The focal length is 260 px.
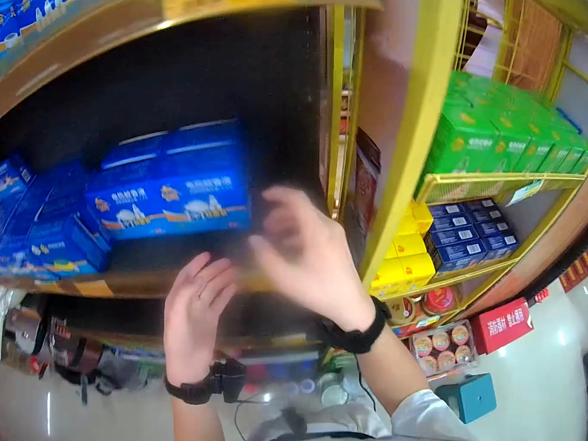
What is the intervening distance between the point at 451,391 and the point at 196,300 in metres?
1.454

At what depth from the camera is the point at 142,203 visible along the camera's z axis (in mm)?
348

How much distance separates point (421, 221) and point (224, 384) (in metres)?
0.466

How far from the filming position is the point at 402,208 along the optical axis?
10.49 inches

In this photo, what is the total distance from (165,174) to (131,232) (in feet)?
0.442

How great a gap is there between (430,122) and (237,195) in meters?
0.261

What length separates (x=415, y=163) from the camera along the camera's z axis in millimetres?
220

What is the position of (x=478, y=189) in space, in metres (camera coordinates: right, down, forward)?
(0.228, -0.037, 0.264)

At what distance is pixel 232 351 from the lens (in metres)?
0.888

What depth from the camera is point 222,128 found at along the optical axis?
0.398 meters

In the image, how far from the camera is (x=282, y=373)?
3.533ft

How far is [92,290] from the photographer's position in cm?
35.3

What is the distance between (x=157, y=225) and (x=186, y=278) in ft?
0.446

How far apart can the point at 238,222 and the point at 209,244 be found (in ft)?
0.222

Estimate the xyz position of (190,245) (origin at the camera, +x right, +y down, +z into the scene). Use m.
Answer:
(-0.172, 0.041, 0.411)

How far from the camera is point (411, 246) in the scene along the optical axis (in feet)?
1.526

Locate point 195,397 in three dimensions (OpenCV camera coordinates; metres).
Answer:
(-0.121, 0.220, 0.255)

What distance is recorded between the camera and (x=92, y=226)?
33.4cm
